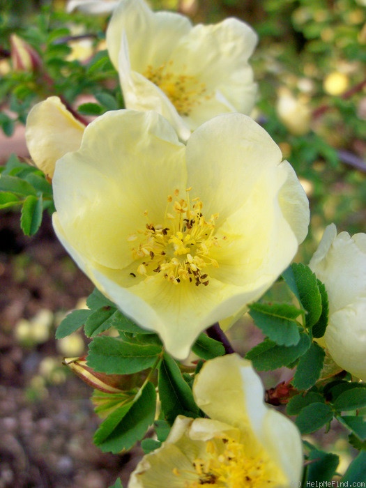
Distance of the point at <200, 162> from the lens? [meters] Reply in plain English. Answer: The camera sees the point at <200, 162> at a depth of 0.180 meters.
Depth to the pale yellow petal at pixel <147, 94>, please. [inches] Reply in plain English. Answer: The estimated depth of the pale yellow petal at pixel <147, 94> from the camera is 7.5 inches.
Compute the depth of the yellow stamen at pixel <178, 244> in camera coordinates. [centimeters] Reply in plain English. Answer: The yellow stamen at pixel <178, 244> has a depth from the camera of 18.6 centimeters.
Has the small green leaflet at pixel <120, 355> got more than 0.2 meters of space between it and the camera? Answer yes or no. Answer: No
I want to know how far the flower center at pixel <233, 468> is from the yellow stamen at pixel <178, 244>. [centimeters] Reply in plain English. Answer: Taking depth into account, the flower center at pixel <233, 468> and the yellow stamen at pixel <178, 244> are 5.4 centimeters apart.
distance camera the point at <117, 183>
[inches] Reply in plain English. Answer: The point at <117, 183> lies at roughly 7.0 inches from the camera.
